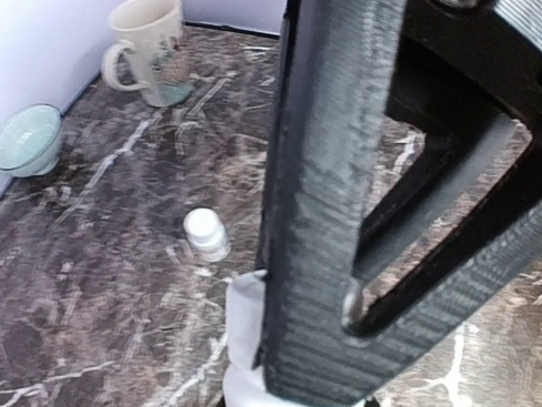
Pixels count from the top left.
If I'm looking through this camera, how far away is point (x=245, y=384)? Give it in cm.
It's roughly 6 centimeters from the lens.
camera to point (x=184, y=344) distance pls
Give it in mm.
Approximately 342 millimeters.
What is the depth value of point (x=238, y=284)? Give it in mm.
Depth: 68 millimeters.
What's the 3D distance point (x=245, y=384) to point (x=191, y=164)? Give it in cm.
Close to 41 centimeters.
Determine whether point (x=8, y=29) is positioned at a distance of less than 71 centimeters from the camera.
yes
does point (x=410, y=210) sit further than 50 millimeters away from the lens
yes
